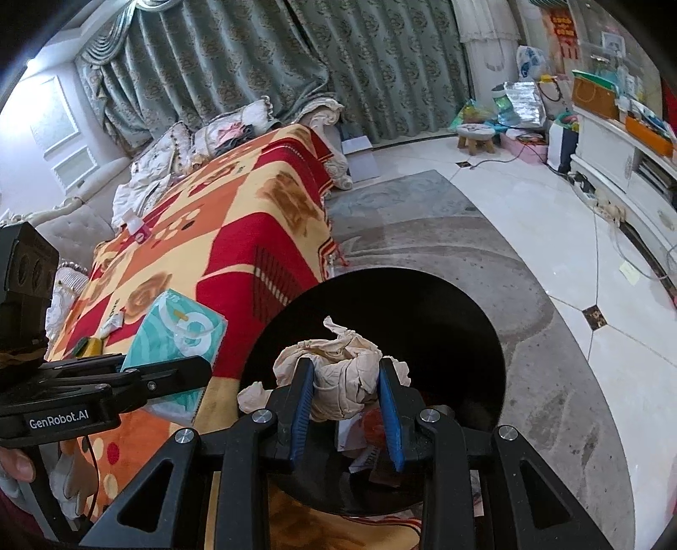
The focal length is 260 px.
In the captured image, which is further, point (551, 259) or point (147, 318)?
point (551, 259)

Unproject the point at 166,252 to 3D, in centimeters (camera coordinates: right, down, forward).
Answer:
(-32.7, -9.1, 40.7)

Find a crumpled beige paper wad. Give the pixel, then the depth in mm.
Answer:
(347, 381), 108 mm

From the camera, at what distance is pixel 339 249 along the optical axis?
3.408 ft

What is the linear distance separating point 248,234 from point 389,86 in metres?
1.974

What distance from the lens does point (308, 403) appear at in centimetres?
10.0

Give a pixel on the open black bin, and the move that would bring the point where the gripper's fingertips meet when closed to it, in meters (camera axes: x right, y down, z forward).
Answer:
[444,322], offset (0.086, -0.019, 0.077)

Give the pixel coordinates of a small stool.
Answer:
(476,138)

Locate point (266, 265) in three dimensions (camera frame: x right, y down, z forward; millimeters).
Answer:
(-91, -43, 312)

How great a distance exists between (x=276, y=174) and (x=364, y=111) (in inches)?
65.23

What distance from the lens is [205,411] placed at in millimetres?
174

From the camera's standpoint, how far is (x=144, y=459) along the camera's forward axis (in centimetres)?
15.3

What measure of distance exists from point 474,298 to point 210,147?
5.646 ft

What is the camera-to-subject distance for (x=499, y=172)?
111.8 centimetres

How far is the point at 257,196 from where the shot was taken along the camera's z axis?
0.409m

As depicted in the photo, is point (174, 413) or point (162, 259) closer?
point (174, 413)

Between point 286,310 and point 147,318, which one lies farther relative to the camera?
point 286,310

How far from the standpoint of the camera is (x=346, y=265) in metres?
0.965

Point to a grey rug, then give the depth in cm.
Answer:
[529, 339], 57.8 cm

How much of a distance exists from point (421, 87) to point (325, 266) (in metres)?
1.937

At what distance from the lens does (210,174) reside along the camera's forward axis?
72.7 centimetres
